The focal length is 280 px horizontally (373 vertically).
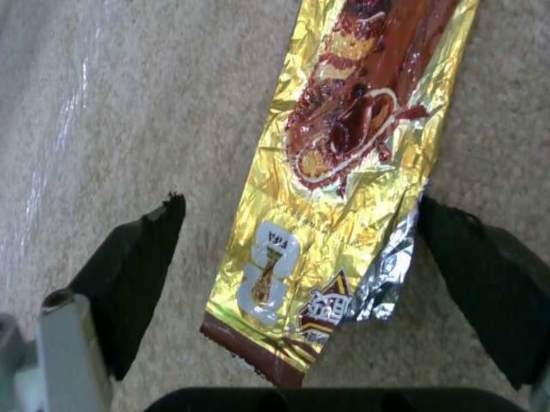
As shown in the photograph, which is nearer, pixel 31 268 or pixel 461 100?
pixel 461 100

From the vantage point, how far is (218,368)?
16.6cm

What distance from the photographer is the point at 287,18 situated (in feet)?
0.537

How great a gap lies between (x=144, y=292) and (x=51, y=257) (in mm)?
229

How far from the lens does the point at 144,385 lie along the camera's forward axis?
0.633 ft

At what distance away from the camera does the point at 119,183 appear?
0.219 metres

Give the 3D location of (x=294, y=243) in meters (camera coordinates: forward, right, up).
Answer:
(0.123, 0.008, -0.012)

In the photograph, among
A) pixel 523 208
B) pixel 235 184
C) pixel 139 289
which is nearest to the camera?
pixel 139 289

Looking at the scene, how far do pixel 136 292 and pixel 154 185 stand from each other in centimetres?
12.9

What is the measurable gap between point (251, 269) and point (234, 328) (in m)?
0.022

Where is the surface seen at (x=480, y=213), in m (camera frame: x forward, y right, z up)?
(0.114, 0.084, -0.002)

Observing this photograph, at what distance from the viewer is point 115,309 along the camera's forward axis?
0.240ft

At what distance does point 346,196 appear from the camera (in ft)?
0.392

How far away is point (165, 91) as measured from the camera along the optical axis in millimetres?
204

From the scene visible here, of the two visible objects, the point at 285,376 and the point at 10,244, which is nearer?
the point at 285,376

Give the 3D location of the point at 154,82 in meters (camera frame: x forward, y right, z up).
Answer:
(0.210, -0.091, 0.070)

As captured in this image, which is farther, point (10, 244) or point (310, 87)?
point (10, 244)

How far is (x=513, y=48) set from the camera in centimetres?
11.4

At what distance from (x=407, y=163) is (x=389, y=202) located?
0.54 inches

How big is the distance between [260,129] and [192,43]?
0.253 ft

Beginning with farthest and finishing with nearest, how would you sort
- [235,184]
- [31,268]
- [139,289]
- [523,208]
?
[31,268] > [235,184] > [523,208] > [139,289]

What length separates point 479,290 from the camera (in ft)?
0.284

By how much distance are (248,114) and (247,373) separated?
11.3 centimetres
